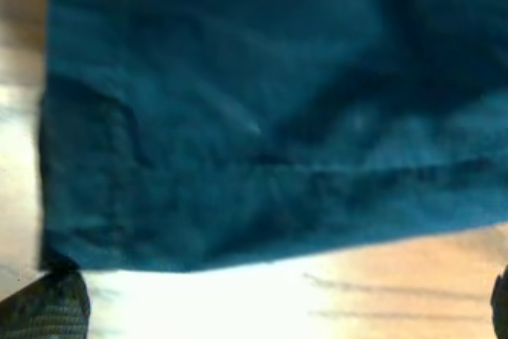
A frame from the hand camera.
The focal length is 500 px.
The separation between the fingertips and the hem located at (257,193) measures 6.0 centimeters.
